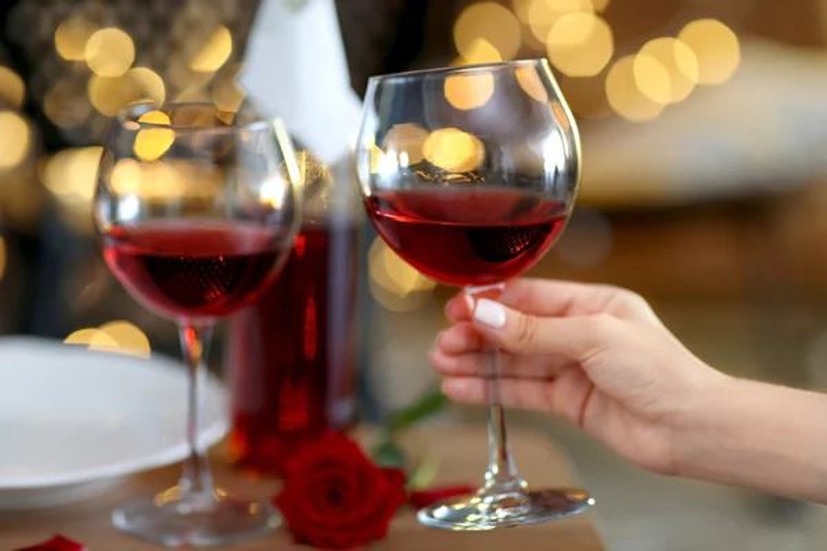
distance camera the wine glass at [476, 221]
I need it in millimeters.
around 752 millimeters
camera to the wine glass base at [505, 510] distance pls
I need it in millimeters.
around 763 millimeters
Looking at this photo, what's the depth of the wine glass rim at [458, 69] in millimeters?
around 743 millimeters
Please report the distance between the lens and pixel [195, 148]. I need it in millimeters.
around 782 millimeters
More than 340 millimeters between the camera and pixel [539, 186]?
yes
